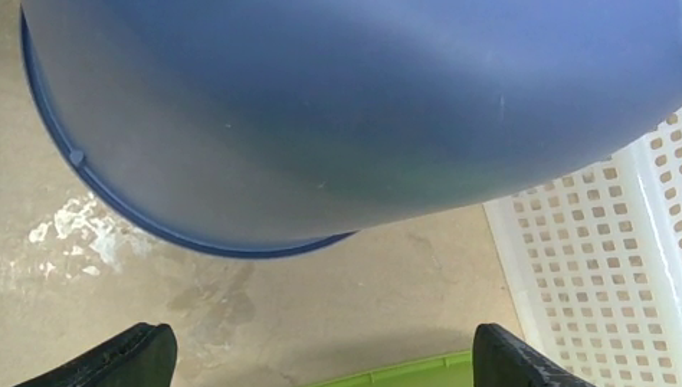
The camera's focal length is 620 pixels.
From where this photo was taken, how far away is the spot at pixel [546, 366]? No need to be exact. Answer: Approximately 109 mm.
Of the two, the spot at pixel [333, 217] and the spot at pixel [403, 76], which is closest to the camera? Answer: The spot at pixel [403, 76].
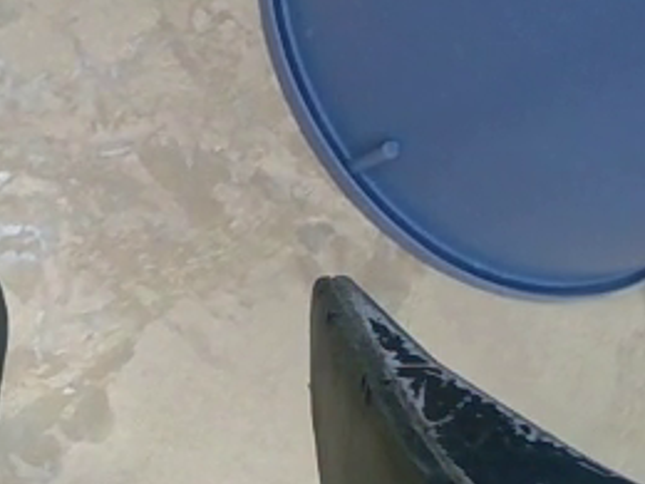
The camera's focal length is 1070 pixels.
From where this photo was taken, how far away is the spot at pixel [157, 3]? No need to be exact. Answer: Approximately 388 mm.
Of the two, the spot at pixel [628, 462] and the spot at pixel [447, 172], which is closest to the camera? Answer: The spot at pixel [447, 172].
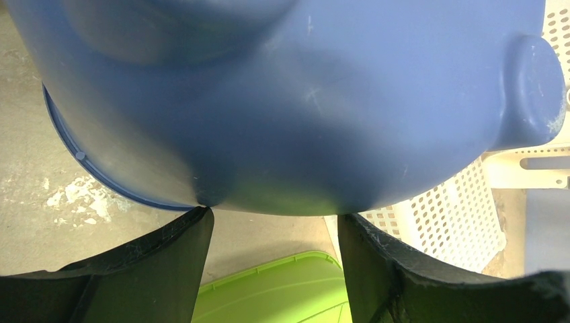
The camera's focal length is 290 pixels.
From where this photo was taken, how far away is the spot at pixel [297, 264]? No need to be exact. Answer: Approximately 335 mm.
Of the two, the spot at pixel [440, 209] and the spot at pixel [121, 290], which is closest to the camera? Answer: The spot at pixel [121, 290].
